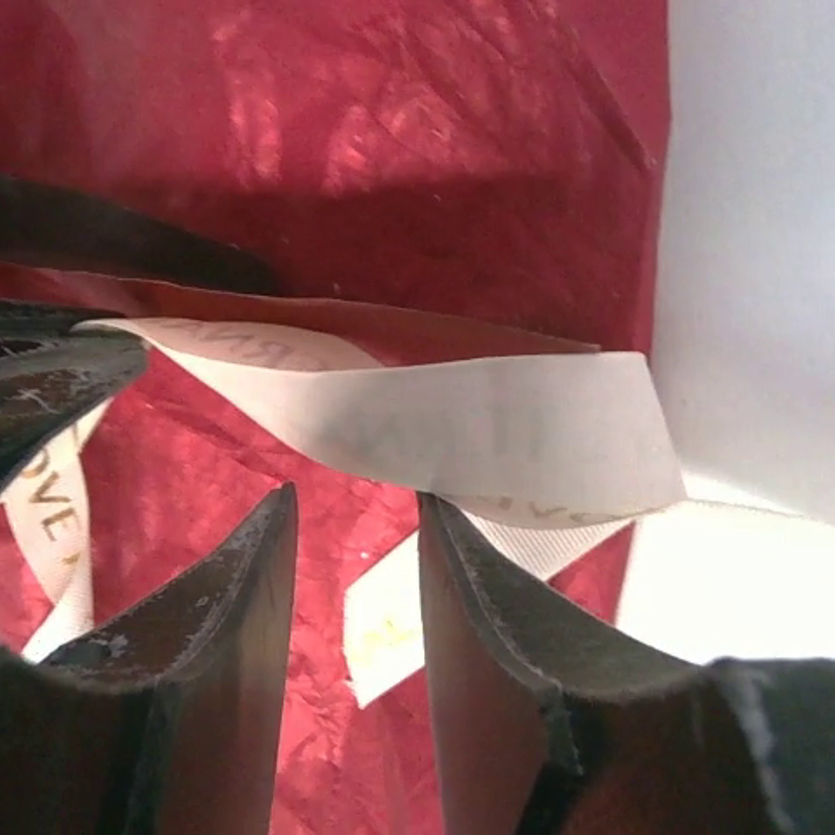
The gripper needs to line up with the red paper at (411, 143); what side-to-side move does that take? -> 1.0 cm right
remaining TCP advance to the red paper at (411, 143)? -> 4.8 cm
